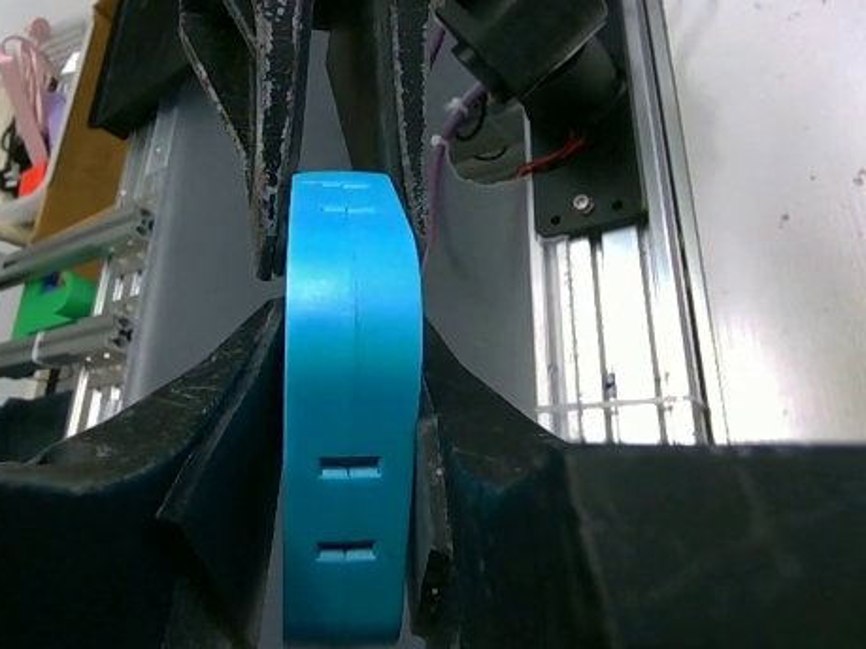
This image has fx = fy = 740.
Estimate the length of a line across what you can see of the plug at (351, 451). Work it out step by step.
True size ≈ 7.0 cm
Edges: (347, 643), (357, 172)
Apparent size = √((357 - 347)² + (643 - 172)²) = 471 px
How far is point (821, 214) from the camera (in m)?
0.389
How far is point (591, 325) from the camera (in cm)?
44.0
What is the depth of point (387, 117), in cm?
12.7
